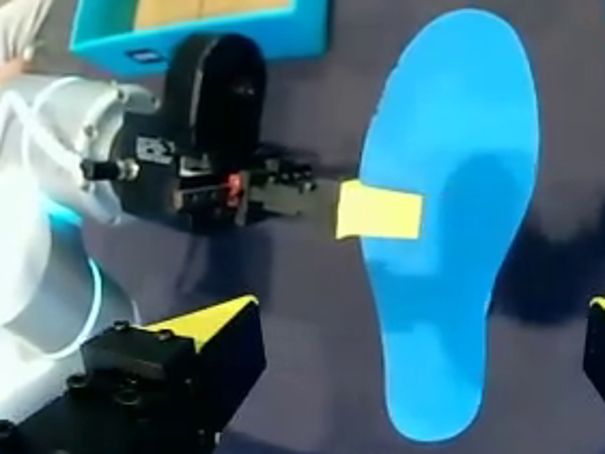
camera-nearest of the point at (x=474, y=203) and the point at (x=556, y=196):
the point at (x=474, y=203)
camera-nearest of the point at (x=487, y=39) and the point at (x=573, y=358):
the point at (x=487, y=39)
camera-nearest of the point at (x=433, y=313) and the point at (x=498, y=285):
the point at (x=433, y=313)
the point at (x=541, y=26) camera range:
497 mm
the point at (x=487, y=39) to the point at (x=498, y=285) dist:
414 mm
point-to-point distance the point at (x=556, y=196)–the point at (x=573, y=358):
221 mm
